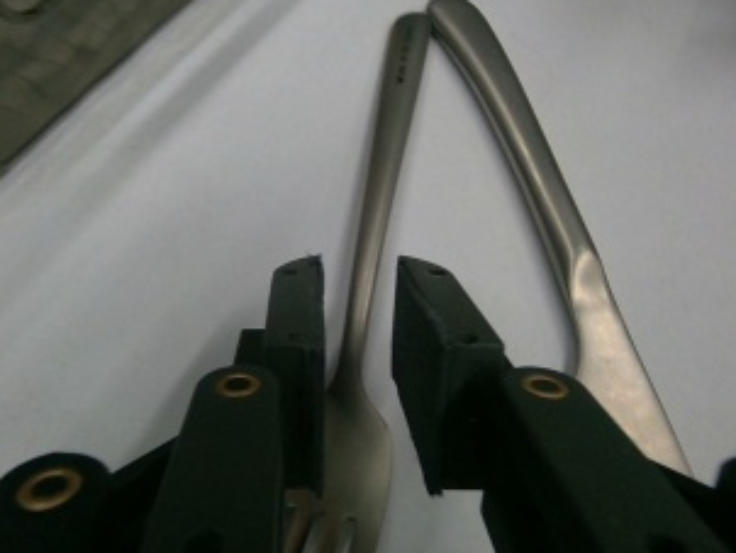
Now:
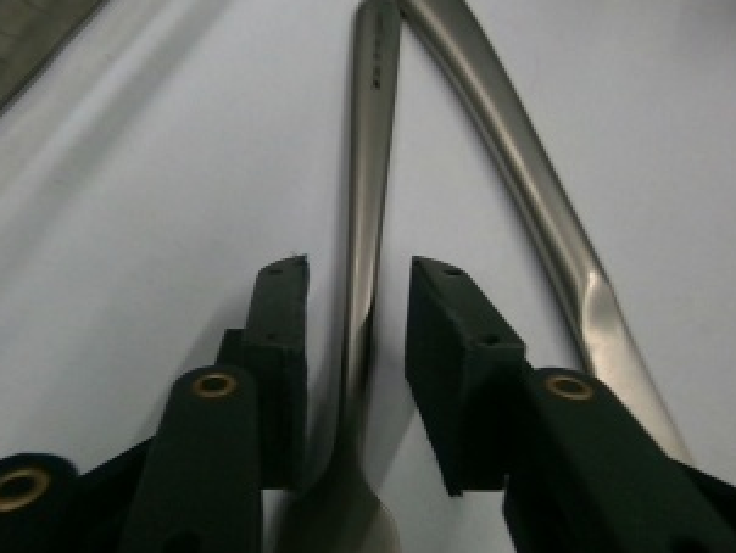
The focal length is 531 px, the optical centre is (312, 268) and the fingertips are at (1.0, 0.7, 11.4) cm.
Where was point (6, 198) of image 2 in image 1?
[88, 158]
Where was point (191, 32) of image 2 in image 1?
[250, 37]
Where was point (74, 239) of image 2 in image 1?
[142, 193]
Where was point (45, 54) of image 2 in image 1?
[129, 47]
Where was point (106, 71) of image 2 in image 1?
[177, 64]
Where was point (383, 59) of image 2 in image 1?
[409, 61]
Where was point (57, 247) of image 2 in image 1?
[127, 198]
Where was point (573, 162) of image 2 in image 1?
[576, 161]
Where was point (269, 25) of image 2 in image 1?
[317, 34]
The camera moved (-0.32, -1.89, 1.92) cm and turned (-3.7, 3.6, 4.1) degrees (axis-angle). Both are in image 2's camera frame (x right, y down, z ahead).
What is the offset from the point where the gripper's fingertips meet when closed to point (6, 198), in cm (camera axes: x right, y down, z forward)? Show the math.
In image 1: (88, 158)
Lens distortion: small
With the camera's turn undone = (88, 158) rotated by (3.7, -3.6, -4.1) degrees = (35, 136)
Parallax in y = 136 - 198 = -62 px
Pixels from centre = 136 - 268 = -132 px
Depth = (focal length × move down - pixels from centre × move ahead) / parallax = (531 × (-1.89) - (-132) × 1.92) / (-62) = (-1003.59 - (-253.44)) / (-62) = -750.15 / (-62) = 12.1 cm
Right of the camera = (x - centre x) × depth / focal length = (6 - 312) × 12.1 / 531 = -7.0 cm
Down from the camera = (y - centre y) × depth / focal length = (198 - 268) × 12.1 / 531 = -1.6 cm
From the fingertips = (right, down, depth) - fingertips = (-7.0, -1.6, 12.1) - (1.0, 0.7, 11.4) = (-8.0, -2.3, 0.7) cm
If I closed now, would that point be between the fingertips? no
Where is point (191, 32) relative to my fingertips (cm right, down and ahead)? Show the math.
In image 1: (250, 37)
Lens distortion: small
With the camera's turn undone = (250, 37) rotated by (3.7, -3.6, -4.1) degrees = (195, -1)
Parallax in y = -1 - 32 = -33 px
Pixels from centre = -1 - 268 = -269 px
Depth = (focal length × move down - pixels from centre × move ahead) / parallax = (531 × (-1.89) - (-269) × 1.92) / (-33) = (-1003.59 - (-516.48)) / (-33) = -487.11 / (-33) = 14.8 cm
Right of the camera = (x - centre x) × depth / focal length = (191 - 312) × 14.8 / 531 = -3.4 cm
Down from the camera = (y - centre y) × depth / focal length = (32 - 268) × 14.8 / 531 = -6.6 cm
From the fingertips = (right, down, depth) - fingertips = (-3.4, -6.6, 14.8) - (1.0, 0.7, 11.4) = (-4.4, -7.3, 3.4) cm
If I closed now, would that point be between the fingertips? no
